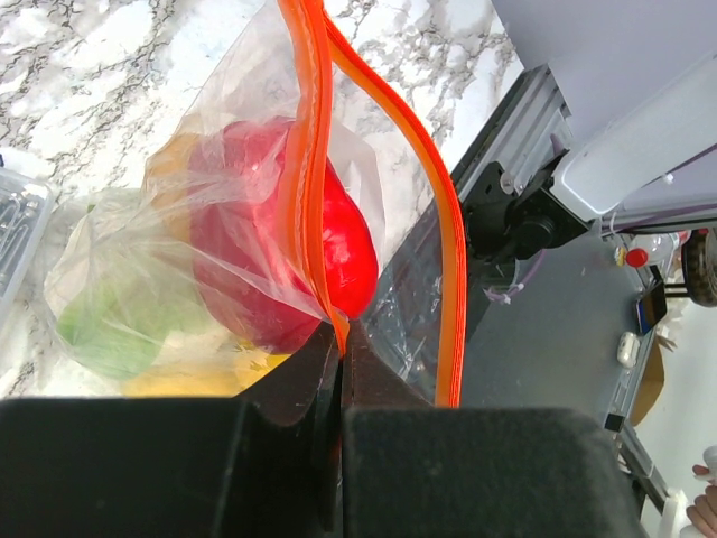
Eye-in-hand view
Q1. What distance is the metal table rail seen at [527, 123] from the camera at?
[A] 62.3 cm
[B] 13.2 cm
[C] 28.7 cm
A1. A

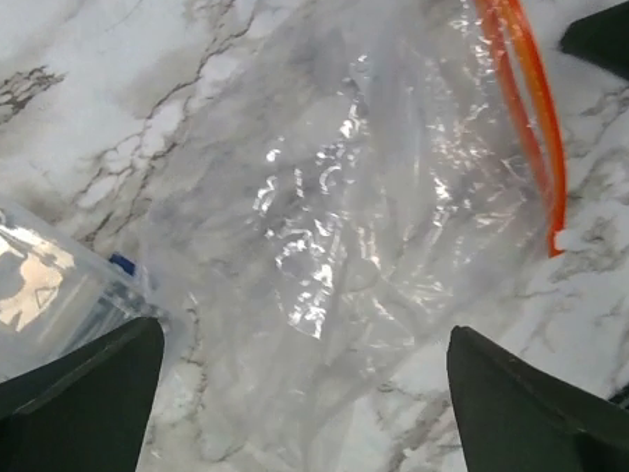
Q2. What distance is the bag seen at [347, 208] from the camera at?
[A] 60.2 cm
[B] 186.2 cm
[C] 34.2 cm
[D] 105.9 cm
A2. C

